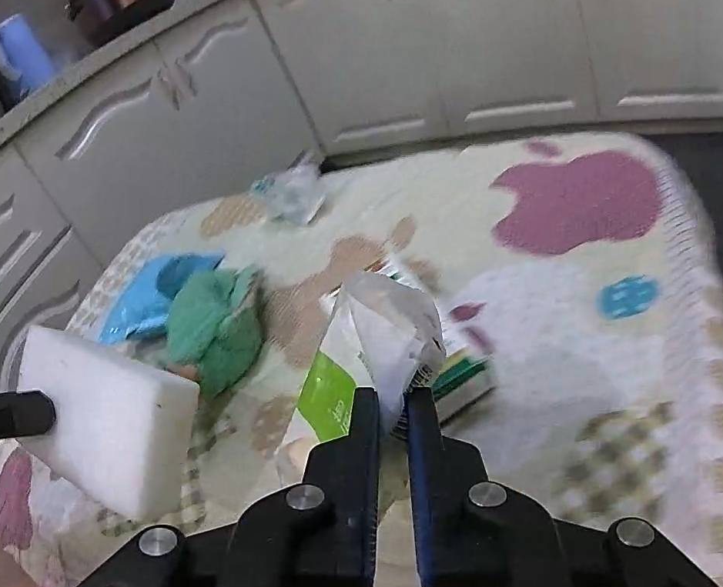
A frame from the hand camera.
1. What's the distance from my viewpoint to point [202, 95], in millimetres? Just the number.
1109
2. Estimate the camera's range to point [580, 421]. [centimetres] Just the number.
19.3
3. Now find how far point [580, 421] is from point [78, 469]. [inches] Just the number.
8.6
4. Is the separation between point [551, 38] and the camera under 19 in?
No.
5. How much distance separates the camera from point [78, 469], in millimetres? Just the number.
160
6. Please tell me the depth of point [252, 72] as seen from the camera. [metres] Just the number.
1.269
